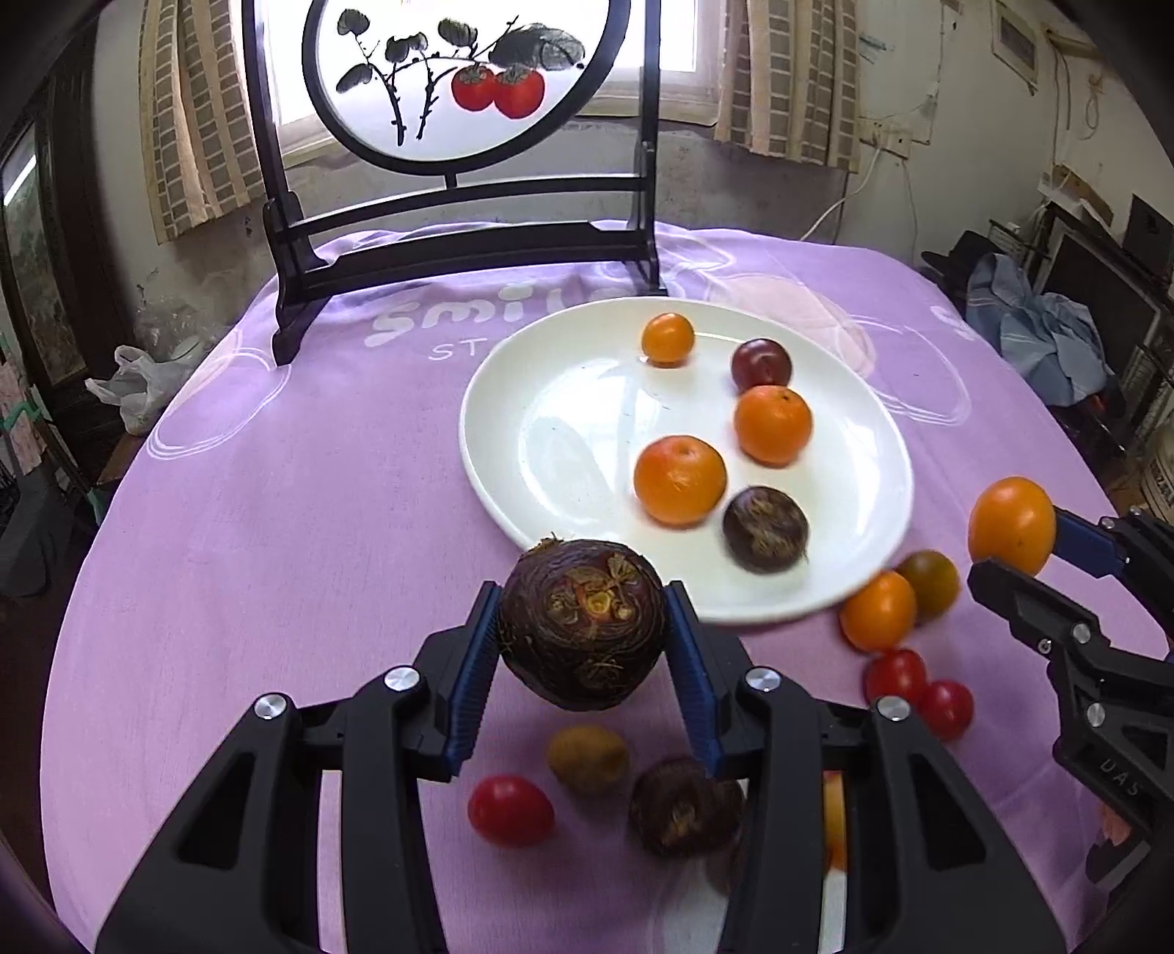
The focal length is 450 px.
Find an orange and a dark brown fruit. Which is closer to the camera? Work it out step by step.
Orange: at (679, 478), depth ≈ 19.4 cm
Dark brown fruit: at (580, 614), depth ≈ 9.8 cm
Comparison: 9.8 < 19.4
Answer: dark brown fruit
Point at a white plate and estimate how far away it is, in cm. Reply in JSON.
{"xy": [560, 412], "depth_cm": 26.9}
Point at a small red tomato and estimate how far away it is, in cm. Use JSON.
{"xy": [511, 813], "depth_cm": 12.0}
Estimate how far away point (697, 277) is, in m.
0.399
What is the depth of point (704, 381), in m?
0.293
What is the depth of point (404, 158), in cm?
30.0
